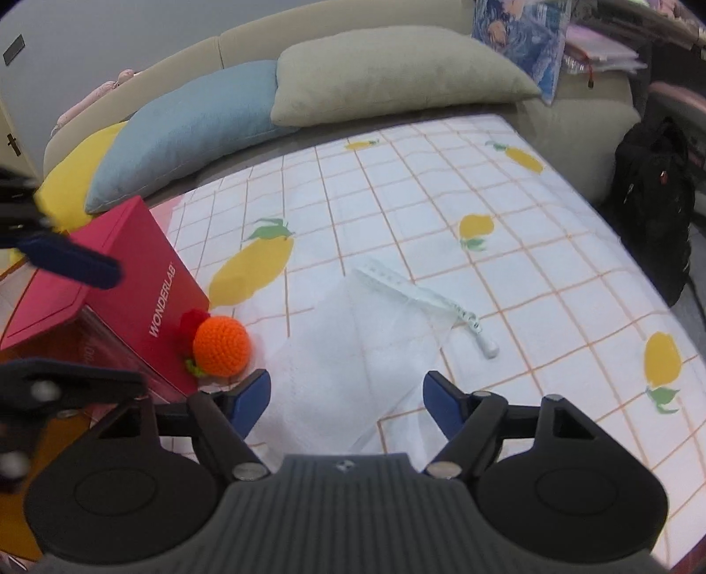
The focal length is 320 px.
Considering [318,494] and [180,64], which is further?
[180,64]

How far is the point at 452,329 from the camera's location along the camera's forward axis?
210 mm

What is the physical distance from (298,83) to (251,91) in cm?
11.1

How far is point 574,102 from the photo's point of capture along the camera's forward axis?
18.63 inches

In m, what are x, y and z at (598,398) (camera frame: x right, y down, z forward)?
(0.154, 0.061, 0.151)

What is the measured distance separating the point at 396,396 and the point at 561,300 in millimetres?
138

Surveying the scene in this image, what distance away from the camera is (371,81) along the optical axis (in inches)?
16.23

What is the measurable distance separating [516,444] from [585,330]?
3.99 inches

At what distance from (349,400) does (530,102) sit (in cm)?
62.4

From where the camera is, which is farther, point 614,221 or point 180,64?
point 180,64

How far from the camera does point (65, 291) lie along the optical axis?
0.465 feet

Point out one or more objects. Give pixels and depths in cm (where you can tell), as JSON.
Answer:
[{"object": "black backpack", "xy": [652, 198]}, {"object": "yellow cushion", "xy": [74, 185], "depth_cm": 49.5}, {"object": "red box", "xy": [132, 282], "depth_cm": 17.4}, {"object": "orange crocheted ball", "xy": [221, 346], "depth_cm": 20.4}, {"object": "beige cushion", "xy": [388, 75], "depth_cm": 40.9}, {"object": "blue cushion", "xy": [189, 137], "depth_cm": 45.6}]

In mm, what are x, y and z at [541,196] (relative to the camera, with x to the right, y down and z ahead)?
(195, -101, 278)

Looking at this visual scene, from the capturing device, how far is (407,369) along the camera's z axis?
199 mm

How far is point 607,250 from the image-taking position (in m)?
0.219

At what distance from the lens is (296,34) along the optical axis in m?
0.853

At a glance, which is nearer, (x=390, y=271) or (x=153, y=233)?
(x=153, y=233)

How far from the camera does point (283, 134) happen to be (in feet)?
1.585
